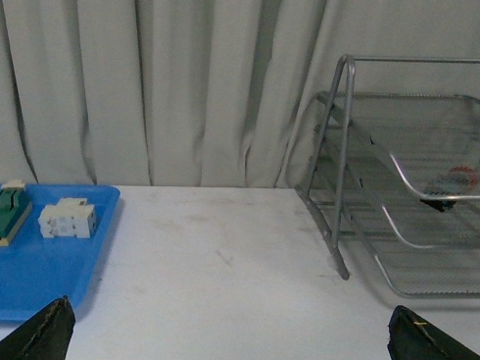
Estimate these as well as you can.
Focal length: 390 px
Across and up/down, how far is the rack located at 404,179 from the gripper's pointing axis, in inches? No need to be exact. right by 8in; down by 4in
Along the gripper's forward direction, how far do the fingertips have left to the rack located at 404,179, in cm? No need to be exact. about 29cm
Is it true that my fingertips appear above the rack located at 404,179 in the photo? no
